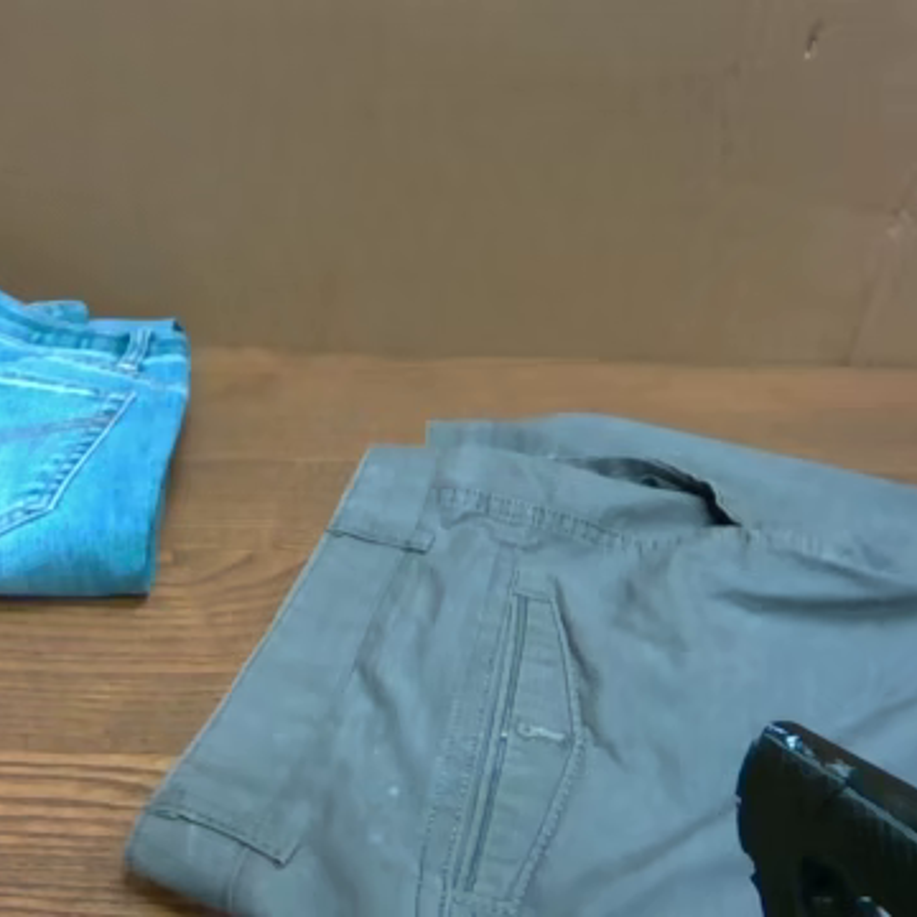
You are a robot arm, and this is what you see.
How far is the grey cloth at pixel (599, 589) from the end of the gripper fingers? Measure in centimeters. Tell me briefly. Estimated at 30.9 centimeters.
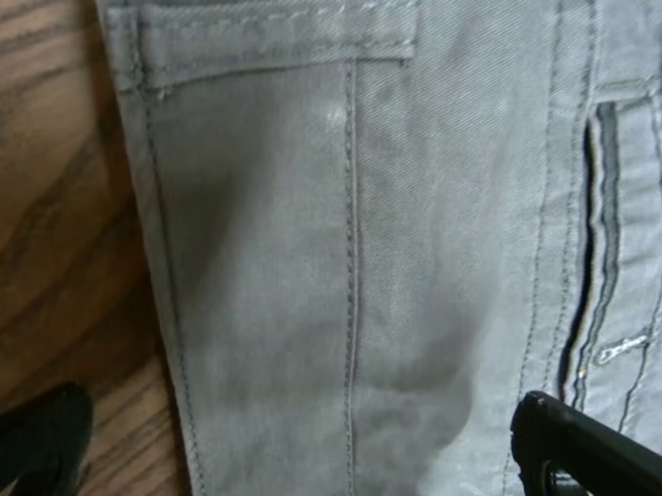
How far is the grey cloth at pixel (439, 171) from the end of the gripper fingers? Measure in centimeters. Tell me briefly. Estimated at 6.6 centimeters.
